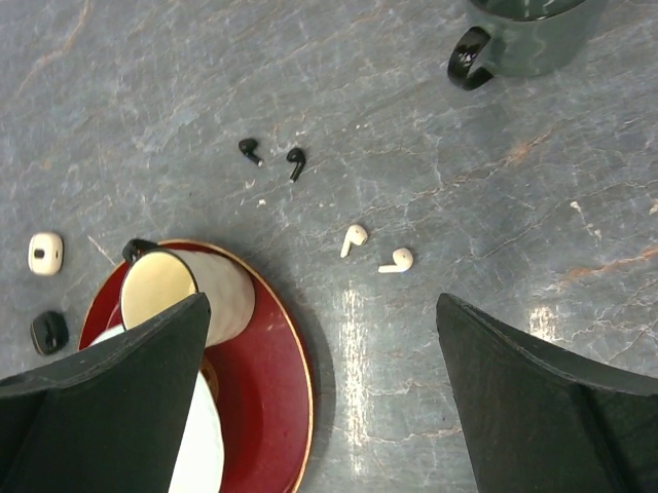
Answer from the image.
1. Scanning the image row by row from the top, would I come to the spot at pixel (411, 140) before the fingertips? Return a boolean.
True
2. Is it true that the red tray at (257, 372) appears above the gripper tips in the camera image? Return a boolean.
False
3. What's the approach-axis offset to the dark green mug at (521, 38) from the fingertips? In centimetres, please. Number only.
17.3
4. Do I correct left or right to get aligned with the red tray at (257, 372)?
left
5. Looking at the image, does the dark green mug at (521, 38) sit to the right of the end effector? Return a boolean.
True
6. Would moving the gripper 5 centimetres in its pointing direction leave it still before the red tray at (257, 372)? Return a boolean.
True
